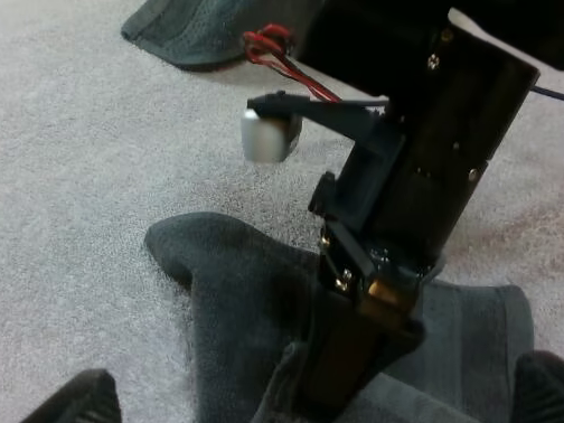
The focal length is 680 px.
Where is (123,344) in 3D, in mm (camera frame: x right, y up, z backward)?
(-98, -82, -420)

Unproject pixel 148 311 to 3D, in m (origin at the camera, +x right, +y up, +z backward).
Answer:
(-0.086, -0.064, -0.436)

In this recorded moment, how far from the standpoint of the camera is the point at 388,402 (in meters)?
0.366

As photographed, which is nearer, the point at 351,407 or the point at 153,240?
the point at 351,407

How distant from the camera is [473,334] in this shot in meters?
0.424

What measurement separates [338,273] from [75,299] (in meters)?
0.213

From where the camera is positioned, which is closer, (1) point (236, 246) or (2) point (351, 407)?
(2) point (351, 407)

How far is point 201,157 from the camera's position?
52.5cm

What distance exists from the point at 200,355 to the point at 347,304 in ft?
0.407

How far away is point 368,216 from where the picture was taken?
295mm

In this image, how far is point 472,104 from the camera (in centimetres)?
27.1

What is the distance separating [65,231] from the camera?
0.472 m

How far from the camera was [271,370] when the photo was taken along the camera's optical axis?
1.235ft

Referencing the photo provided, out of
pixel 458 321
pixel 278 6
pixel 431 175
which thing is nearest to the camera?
pixel 431 175

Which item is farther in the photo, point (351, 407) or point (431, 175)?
point (351, 407)

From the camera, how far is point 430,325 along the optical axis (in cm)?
42.0

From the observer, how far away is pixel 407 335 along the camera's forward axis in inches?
11.38

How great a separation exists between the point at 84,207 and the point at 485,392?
0.966 ft

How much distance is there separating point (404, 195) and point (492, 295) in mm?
184

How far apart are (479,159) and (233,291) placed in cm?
18.0

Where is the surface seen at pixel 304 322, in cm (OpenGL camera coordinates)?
(1.4, -6.6, -40.1)

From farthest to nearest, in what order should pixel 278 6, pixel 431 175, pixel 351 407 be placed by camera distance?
pixel 278 6
pixel 351 407
pixel 431 175

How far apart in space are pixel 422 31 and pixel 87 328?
10.87 inches
